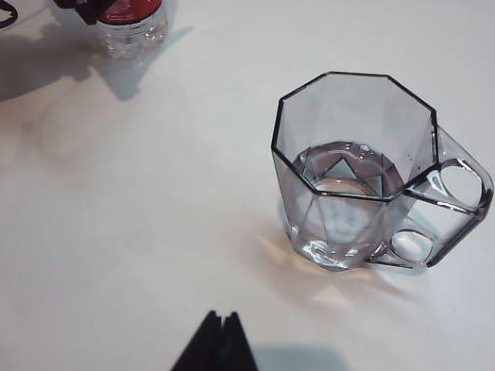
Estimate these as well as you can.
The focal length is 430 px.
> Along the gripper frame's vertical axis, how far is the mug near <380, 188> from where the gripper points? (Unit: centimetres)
Move 8.0 centimetres down.
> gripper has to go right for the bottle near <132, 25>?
No
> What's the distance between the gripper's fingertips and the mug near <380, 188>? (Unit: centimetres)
roughly 20.6 centimetres
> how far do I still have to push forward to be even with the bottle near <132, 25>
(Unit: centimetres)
It's 30.7 centimetres.
